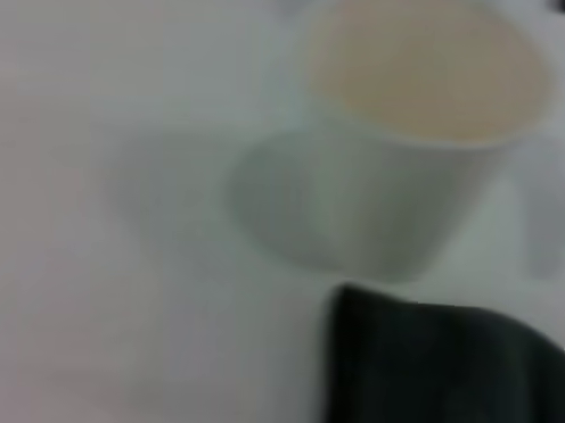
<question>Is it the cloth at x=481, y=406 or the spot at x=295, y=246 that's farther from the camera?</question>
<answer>spot at x=295, y=246</answer>
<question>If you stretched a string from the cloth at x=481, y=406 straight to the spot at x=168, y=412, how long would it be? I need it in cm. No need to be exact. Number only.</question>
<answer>10</answer>
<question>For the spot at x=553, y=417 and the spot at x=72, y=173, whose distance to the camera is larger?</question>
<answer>spot at x=72, y=173</answer>
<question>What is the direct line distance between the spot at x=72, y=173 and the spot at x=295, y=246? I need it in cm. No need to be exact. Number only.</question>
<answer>9</answer>
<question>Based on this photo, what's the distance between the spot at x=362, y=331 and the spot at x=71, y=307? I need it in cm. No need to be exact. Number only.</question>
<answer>10</answer>
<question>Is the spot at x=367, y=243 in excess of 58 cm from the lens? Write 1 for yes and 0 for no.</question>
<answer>0</answer>
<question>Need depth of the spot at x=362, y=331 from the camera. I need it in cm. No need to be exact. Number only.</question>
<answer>23</answer>
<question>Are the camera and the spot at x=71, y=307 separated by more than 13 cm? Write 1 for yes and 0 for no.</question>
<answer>1</answer>
